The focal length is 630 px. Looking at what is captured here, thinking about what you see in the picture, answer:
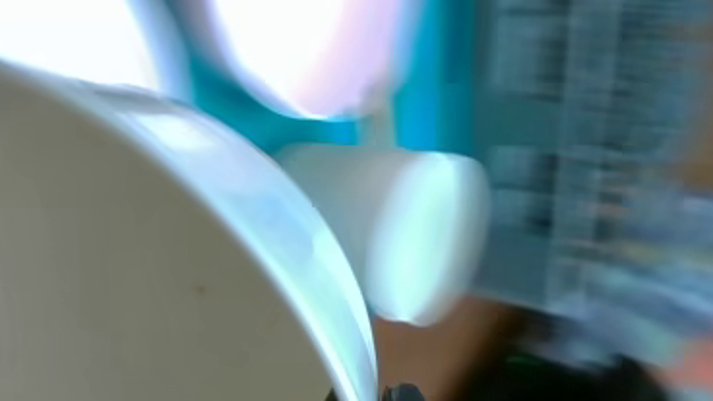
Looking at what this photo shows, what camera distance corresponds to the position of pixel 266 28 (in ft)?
0.89

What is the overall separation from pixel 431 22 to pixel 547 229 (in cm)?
16.0

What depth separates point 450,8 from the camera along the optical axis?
0.38 m

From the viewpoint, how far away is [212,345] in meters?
0.13

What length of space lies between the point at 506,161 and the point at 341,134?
5.35 inches

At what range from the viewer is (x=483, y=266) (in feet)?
1.53

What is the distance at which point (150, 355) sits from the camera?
0.13m

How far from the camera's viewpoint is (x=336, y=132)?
13.21 inches

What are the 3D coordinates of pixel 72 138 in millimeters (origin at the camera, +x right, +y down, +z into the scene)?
(-50, -11, 112)

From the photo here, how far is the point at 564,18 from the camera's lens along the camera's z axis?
1.190ft

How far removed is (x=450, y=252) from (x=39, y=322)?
0.661ft

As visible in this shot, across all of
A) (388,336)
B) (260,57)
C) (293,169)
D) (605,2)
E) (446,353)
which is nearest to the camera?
(260,57)

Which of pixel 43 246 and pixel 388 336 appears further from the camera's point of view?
pixel 388 336

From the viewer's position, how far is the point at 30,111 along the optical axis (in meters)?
0.11

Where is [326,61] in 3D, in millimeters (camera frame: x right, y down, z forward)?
(-14, -64, 290)

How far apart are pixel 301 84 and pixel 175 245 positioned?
16.6 centimetres

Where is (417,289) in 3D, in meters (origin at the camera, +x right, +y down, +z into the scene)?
(0.028, 0.040, 0.285)

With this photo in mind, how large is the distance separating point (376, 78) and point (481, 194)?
0.18 meters

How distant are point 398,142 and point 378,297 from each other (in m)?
0.14

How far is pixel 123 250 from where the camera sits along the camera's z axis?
0.12 meters

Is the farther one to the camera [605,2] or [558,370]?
[558,370]

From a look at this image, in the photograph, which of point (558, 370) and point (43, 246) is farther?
point (558, 370)

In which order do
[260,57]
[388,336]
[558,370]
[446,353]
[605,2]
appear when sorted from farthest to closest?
[558,370]
[446,353]
[388,336]
[605,2]
[260,57]
